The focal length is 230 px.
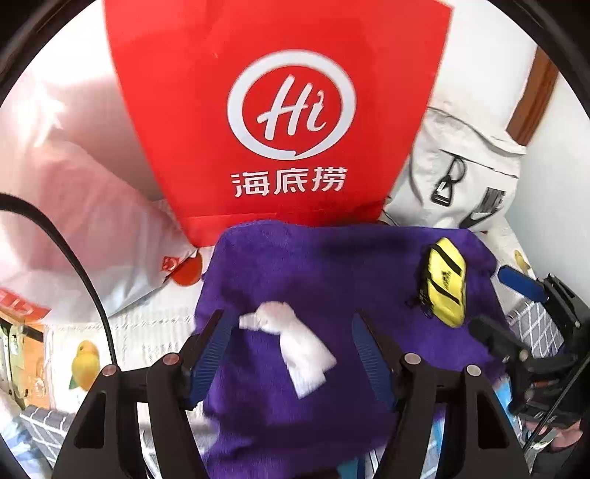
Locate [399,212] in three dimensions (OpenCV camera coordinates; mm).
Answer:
(139, -57, 263)

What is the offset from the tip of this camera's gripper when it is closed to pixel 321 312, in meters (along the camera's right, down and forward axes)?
(0.029, 0.020, 0.084)

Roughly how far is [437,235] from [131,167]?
41.8 cm

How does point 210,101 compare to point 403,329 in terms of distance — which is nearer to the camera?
point 210,101

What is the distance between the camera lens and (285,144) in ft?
0.49

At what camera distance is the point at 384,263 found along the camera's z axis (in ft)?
0.80

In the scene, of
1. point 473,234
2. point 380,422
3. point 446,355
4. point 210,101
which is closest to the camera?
point 210,101

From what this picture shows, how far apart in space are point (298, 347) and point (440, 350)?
0.532 feet

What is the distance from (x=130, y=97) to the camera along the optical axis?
0.292 feet

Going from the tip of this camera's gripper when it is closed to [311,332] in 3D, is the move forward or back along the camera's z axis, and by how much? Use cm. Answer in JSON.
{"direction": "forward", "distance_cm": 6.3}

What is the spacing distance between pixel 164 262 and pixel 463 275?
1.195ft

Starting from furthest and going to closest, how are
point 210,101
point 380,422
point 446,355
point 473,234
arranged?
1. point 473,234
2. point 446,355
3. point 380,422
4. point 210,101

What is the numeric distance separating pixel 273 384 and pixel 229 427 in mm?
59

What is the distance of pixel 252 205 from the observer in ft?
0.65

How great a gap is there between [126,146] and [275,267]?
25.4 centimetres

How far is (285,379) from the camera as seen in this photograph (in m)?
0.18

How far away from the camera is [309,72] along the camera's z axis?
10.3 centimetres

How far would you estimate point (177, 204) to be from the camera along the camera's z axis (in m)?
0.18

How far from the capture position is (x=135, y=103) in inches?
3.69

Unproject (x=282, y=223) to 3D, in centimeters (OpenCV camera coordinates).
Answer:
(-0.9, -3.2, 22.0)

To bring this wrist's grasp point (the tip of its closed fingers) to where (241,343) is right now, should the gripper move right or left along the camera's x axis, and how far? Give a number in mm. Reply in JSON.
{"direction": "left", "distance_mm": 43}

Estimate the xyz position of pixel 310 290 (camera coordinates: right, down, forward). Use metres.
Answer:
(0.019, 0.035, 0.224)

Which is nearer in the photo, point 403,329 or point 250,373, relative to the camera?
point 250,373

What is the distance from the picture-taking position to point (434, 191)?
218 mm

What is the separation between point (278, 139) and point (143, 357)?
0.774 ft

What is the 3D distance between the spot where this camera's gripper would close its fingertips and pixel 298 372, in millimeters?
79
